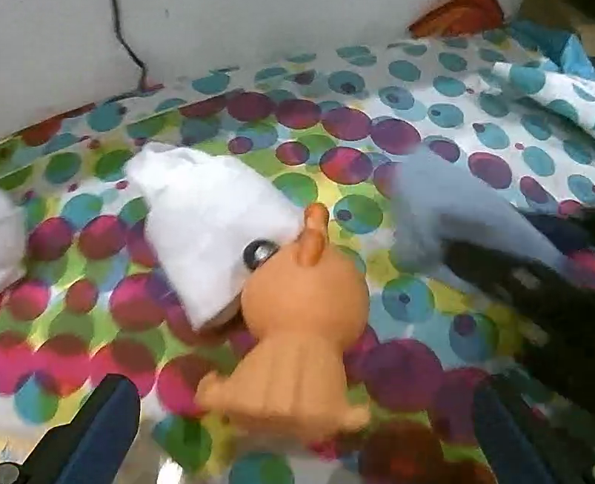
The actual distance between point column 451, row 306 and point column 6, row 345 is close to 21 cm.
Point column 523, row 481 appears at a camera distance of 8 cm.
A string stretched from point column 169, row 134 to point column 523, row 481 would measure 25 cm.
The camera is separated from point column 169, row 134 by 26 cm.
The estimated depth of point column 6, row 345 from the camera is 18 cm.
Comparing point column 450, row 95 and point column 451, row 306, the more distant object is point column 450, row 95.
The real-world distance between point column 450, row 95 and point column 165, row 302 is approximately 23 cm.
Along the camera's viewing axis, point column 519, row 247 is 18 cm out.
